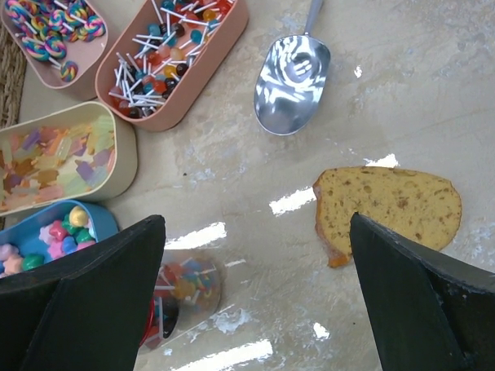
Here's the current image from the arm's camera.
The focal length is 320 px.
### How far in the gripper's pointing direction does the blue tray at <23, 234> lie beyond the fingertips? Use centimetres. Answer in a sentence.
To be level with the blue tray at <23, 234>, the gripper must still advance 10.5 centimetres.

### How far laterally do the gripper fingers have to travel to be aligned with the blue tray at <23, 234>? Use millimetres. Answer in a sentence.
I need to move sideways to line up with the blue tray at <23, 234>, and the move is 267 millimetres left.

